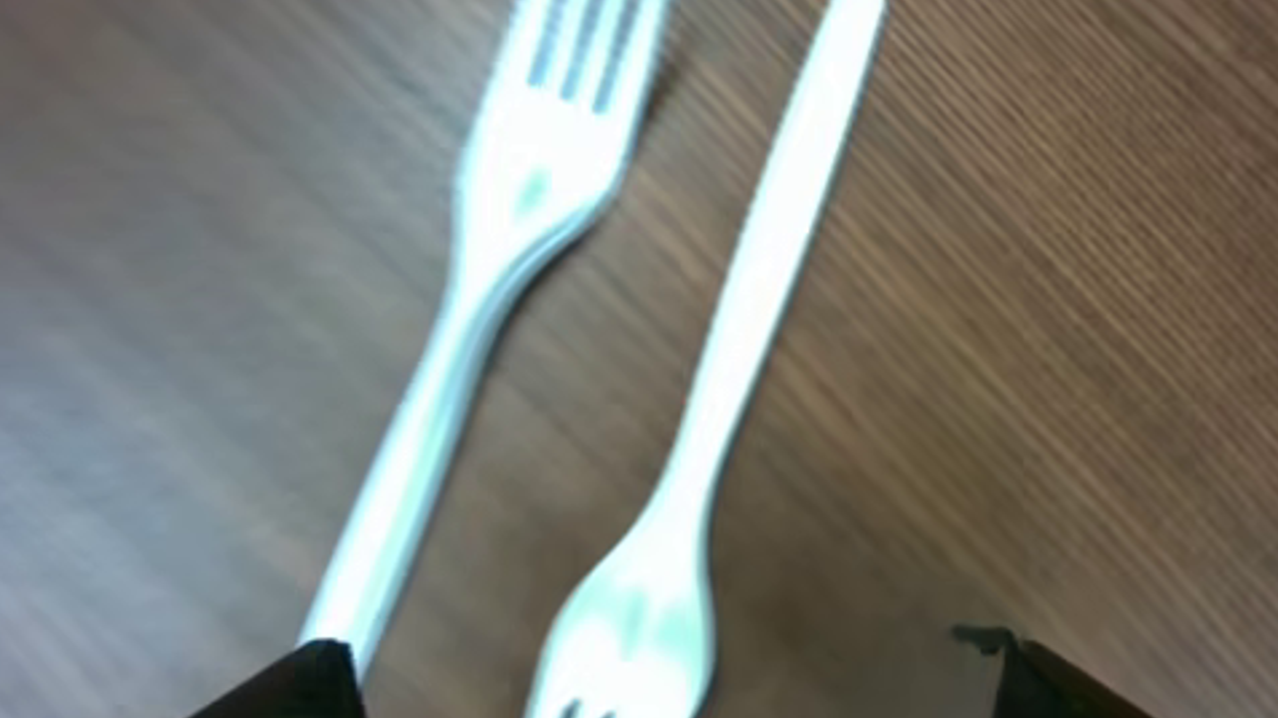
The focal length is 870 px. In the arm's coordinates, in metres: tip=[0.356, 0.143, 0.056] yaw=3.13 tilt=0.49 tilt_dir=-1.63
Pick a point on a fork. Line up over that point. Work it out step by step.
Fork: pixel (547, 154)
Going straight down, the gripper lands at: (667, 571)
Offset right in the picture ≈ -0.024 m
Offset up in the picture ≈ 0.077 m
Picture right, in the arm's axes = (cos(yaw), sin(yaw)) = (cos(3.13), sin(3.13)) = (-1.000, 0.012)
Picture up, in the arm's axes = (-sin(yaw), cos(yaw)) = (-0.012, -1.000)
Move = offset right × picture right + offset up × picture up = -0.024 × (-1.000, 0.012) + 0.077 × (-0.012, -1.000) = (0.023, -0.077) m
Target = tip + move = (0.356, 0.143) + (0.023, -0.077) = (0.379, 0.066) m
Distance to move = √(0.023² + (-0.077)²) = 0.080 m
Already lined up (within 0.02 m)? 0.080 ≥ 0.02, so no
